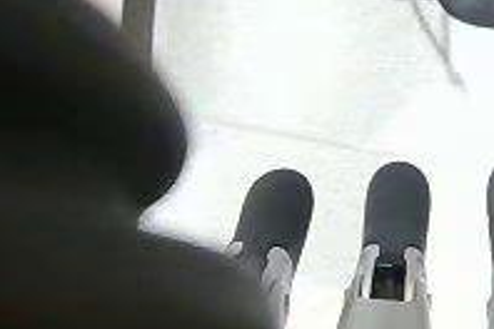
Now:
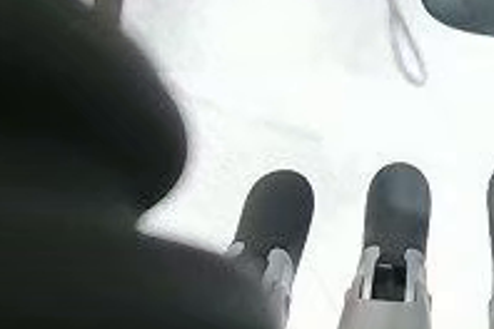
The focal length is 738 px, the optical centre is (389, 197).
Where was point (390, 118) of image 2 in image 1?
[416, 123]
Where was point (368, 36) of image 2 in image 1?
[387, 41]
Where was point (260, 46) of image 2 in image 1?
[286, 62]
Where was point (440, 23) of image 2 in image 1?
[458, 20]
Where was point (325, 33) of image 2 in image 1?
[347, 42]
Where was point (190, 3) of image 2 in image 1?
[216, 28]
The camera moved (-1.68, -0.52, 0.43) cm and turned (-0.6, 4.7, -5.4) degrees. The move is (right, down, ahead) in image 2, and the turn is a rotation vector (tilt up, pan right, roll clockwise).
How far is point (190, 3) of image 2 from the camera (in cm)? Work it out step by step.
Match in image 1: (216, 28)
Lens distortion: small
With the camera's turn undone = (216, 28) rotated by (0.6, -4.7, 5.4) degrees = (168, -3)
Shift in x = 168 − 190 = -22 px
Pixels from centre = 168 − 389 = -221 px
Depth = (focal length × move right − pixels from centre × move ahead) / shift = (738 × (-1.68) − (-221) × 0.43) / (-22) = (-1239.84 − (-95.03)) / (-22) = -1144.81 / (-22) = 52.0 cm
